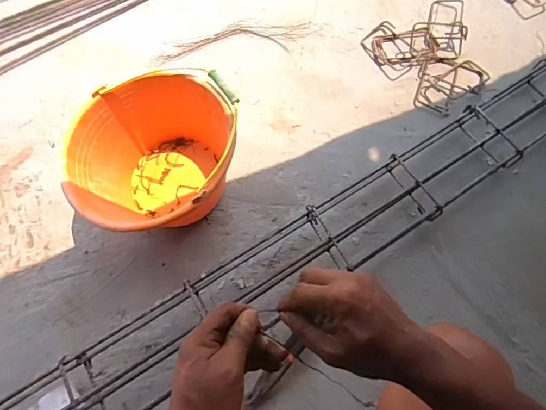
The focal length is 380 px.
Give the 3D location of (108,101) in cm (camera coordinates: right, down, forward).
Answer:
(-30.3, -19.4, 70.8)

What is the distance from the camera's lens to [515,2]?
1024mm

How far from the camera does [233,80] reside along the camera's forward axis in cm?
96.0

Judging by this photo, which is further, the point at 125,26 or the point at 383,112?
the point at 125,26

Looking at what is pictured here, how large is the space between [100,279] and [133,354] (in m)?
0.166

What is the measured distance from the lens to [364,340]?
1.021 feet

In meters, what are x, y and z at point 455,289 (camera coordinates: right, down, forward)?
(0.379, 0.171, 0.797)

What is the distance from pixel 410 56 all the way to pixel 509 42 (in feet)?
0.902

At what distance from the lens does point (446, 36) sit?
0.967m

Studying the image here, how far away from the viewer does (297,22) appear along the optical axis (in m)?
1.003

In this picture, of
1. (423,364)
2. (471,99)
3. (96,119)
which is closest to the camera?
(423,364)

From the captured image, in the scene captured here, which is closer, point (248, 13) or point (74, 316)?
point (74, 316)

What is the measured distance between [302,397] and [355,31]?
885 millimetres

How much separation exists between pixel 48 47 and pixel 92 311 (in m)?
0.703

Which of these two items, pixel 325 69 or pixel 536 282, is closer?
pixel 536 282

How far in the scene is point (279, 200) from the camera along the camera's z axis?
34.42 inches

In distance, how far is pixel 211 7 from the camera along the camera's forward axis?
3.389 ft

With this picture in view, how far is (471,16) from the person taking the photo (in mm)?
983

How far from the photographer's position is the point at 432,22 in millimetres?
971

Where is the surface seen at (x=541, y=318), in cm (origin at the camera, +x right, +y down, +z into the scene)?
(55.2, 22.8, 78.5)

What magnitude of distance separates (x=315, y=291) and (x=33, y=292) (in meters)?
0.748

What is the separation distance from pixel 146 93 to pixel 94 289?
0.417 m

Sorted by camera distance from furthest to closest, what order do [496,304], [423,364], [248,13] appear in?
[248,13] → [496,304] → [423,364]
